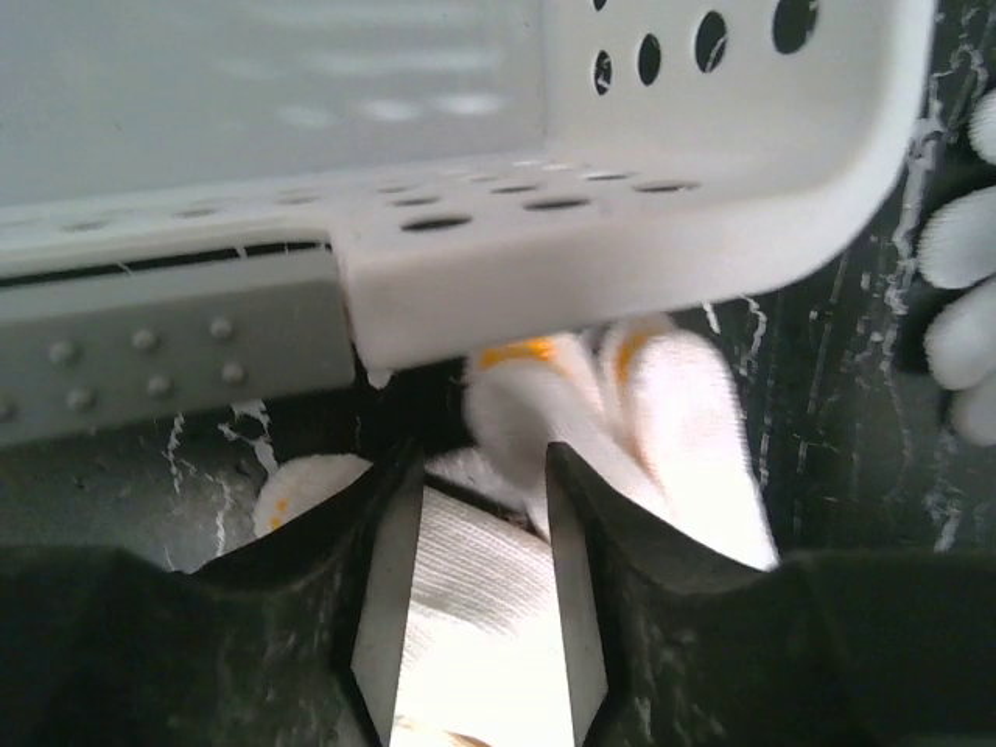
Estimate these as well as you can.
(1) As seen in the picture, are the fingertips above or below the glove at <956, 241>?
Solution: below
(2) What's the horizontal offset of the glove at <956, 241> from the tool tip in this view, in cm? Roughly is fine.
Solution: right 14 centimetres
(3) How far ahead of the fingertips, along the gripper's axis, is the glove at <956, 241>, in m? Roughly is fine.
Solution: around 0.06 metres
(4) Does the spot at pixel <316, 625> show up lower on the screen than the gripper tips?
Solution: yes
